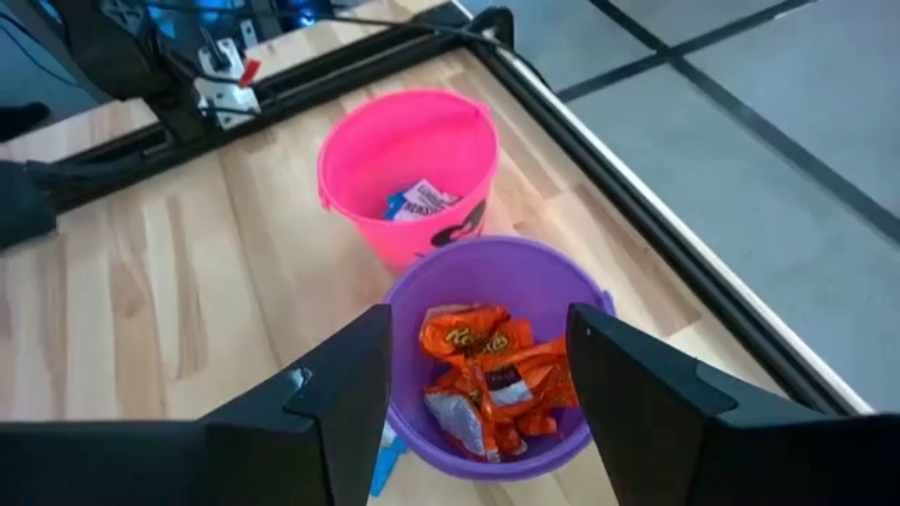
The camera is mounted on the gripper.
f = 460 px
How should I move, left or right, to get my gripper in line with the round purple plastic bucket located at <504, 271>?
Easy: right.

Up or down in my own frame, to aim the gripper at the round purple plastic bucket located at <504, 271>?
Shift down.

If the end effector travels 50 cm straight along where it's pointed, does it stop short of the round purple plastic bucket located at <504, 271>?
nope

